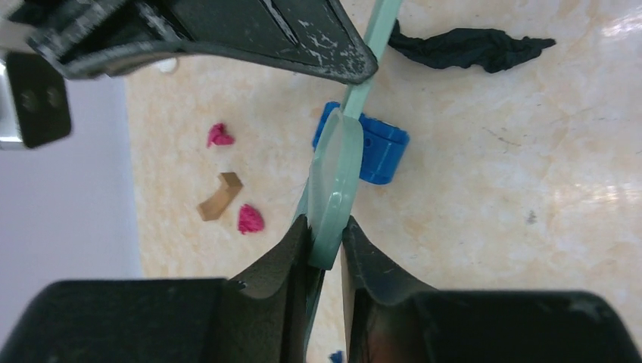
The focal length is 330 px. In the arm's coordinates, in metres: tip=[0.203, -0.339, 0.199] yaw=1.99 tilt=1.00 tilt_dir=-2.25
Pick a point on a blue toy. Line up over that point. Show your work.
Blue toy: at (386, 139)
Spot straight below the gripper: (442, 199)
Gap right in the image ≈ -0.038 m
Gap up in the image ≈ 0.054 m
Image right, in the arm's axes = (cos(yaw), sin(yaw)) = (cos(1.99), sin(1.99)) = (-0.407, 0.913)
Image up, in the arm's axes = (-sin(yaw), cos(yaw)) = (-0.913, -0.407)
Move = gap right × image right + gap up × image up = -0.038 × (-0.407, 0.913) + 0.054 × (-0.913, -0.407) = (-0.034, -0.057) m
New position = tip + move = (0.203, -0.339) + (-0.034, -0.057) = (0.169, -0.396) m
Distance to move = √((-0.034)² + (-0.057)²) = 0.066 m
Lined up before moving (within 0.02 m)? 0.066 ≥ 0.02, so no
